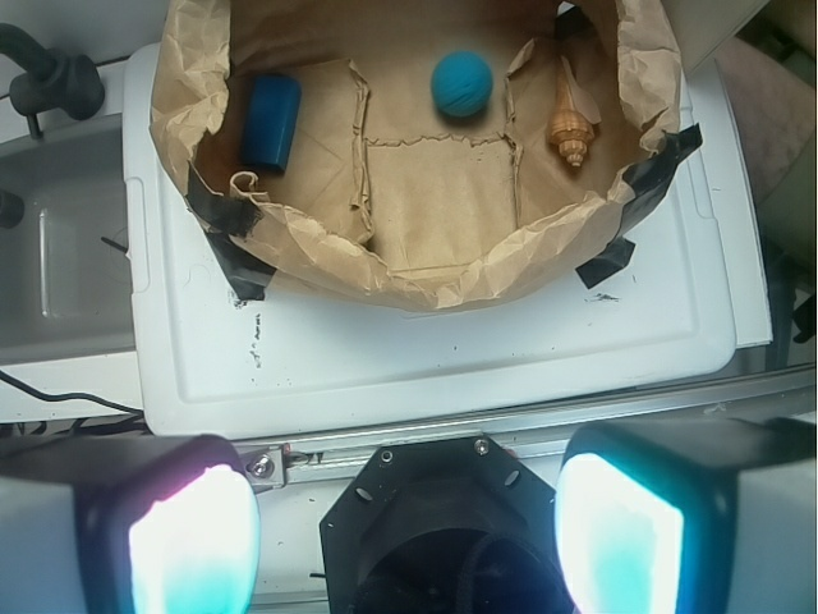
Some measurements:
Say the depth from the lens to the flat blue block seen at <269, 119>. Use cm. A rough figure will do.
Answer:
The camera is 29 cm from the flat blue block seen at <269, 119>.
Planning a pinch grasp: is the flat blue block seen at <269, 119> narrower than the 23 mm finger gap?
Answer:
No.
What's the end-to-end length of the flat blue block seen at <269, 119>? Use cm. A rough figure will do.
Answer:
Best guess, 7 cm.
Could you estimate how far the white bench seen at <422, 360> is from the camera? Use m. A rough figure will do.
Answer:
It's 0.29 m away.
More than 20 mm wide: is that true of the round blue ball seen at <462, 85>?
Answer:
Yes.
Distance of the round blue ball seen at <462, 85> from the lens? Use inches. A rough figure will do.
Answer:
Maybe 11 in.
